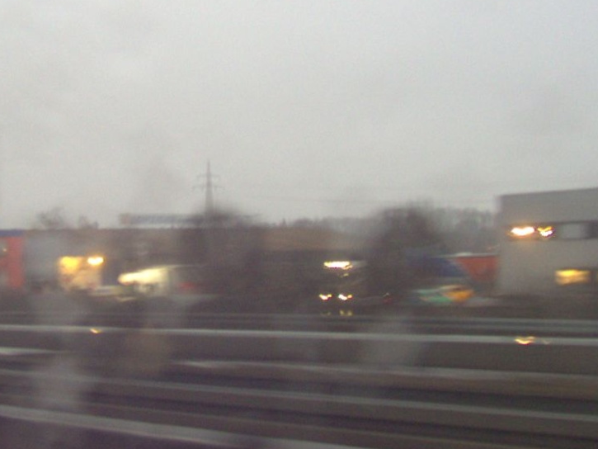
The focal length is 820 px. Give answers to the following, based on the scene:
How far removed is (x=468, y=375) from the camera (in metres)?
5.87

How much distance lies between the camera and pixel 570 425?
5167 millimetres

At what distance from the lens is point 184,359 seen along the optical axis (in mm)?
6915

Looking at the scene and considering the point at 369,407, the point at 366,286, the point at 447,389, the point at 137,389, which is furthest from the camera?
the point at 366,286

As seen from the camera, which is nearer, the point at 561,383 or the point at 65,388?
the point at 561,383

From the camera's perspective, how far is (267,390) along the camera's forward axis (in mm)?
6543

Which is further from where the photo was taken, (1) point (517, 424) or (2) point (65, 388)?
(2) point (65, 388)

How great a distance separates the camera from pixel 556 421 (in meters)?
5.28

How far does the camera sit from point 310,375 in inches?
253

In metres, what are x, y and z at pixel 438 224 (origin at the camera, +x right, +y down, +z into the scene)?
(7.24, 0.07, 47.69)

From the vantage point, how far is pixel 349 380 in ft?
20.9

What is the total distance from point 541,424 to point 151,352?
3.13 m

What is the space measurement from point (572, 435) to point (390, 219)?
42011 mm

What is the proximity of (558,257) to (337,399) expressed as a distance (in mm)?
72601

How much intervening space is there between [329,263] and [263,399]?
933 inches

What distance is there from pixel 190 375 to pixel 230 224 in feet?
145

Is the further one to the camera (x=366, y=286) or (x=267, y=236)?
(x=267, y=236)

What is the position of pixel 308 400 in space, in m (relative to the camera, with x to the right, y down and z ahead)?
(0.06, 1.22, 5.94)

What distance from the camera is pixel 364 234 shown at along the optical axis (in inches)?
1890

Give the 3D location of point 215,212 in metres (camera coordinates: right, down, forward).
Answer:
(-5.25, -0.76, 51.75)

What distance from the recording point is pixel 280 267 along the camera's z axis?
31027 mm

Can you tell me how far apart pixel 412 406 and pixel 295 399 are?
0.84 meters

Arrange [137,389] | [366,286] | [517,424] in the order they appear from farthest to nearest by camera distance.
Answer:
1. [366,286]
2. [137,389]
3. [517,424]
